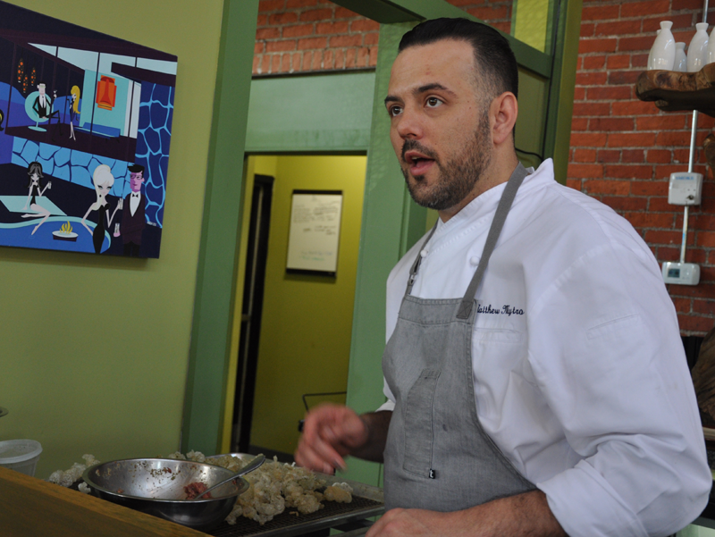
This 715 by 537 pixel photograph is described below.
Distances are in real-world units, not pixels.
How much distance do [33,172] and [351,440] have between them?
839 millimetres

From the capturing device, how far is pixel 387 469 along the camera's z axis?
4.50 ft

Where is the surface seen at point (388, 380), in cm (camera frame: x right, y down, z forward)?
(6, 23, 150)

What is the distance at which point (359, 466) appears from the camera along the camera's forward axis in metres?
2.71

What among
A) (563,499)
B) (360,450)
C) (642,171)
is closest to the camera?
(563,499)

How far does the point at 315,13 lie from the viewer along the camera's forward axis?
4.54 m

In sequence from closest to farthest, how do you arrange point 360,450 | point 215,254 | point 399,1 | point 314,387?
point 360,450 → point 215,254 → point 399,1 → point 314,387

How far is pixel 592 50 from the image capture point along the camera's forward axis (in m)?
4.05

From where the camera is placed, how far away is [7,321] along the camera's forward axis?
1.45 m

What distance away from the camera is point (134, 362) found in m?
1.68

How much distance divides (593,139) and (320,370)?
8.97 ft

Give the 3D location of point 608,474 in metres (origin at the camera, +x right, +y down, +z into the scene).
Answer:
(0.36, 0.29, 1.04)

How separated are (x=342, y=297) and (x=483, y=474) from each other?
436cm

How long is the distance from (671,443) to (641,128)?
323 centimetres

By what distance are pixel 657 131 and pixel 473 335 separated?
3030 millimetres

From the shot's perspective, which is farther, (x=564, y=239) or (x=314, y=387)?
(x=314, y=387)

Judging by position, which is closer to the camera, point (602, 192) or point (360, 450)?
point (360, 450)

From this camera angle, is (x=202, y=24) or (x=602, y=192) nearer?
(x=202, y=24)

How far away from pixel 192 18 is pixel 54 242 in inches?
25.4

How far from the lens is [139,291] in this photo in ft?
5.53

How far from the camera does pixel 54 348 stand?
153 cm

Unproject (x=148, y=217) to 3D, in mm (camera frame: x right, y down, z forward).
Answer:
(-479, -117, 1667)

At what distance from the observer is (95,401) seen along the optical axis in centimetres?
162
